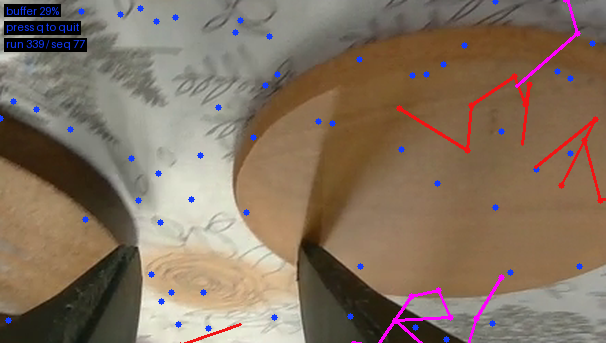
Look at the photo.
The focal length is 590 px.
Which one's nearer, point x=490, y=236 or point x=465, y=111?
point x=465, y=111
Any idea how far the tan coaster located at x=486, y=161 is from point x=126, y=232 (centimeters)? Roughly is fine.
9 centimeters
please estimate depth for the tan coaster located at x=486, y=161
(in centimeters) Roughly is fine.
12 centimeters
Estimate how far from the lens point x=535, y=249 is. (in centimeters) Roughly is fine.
14 centimeters
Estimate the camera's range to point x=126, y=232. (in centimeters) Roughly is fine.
15 centimeters
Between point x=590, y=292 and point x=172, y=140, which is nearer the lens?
point x=172, y=140
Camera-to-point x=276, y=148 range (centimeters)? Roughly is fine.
12 centimeters
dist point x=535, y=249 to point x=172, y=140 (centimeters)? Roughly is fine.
9 centimeters
